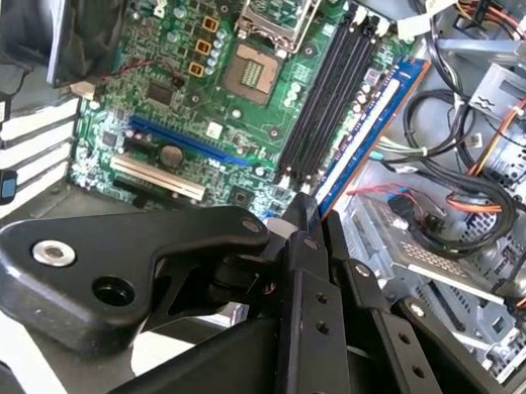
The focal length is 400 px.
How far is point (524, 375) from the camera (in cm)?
31.0
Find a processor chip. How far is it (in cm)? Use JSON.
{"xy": [252, 71], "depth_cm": 34.1}
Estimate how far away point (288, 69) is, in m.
0.34
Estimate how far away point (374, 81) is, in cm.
34.3
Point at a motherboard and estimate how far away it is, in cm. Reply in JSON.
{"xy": [230, 101], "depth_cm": 35.2}
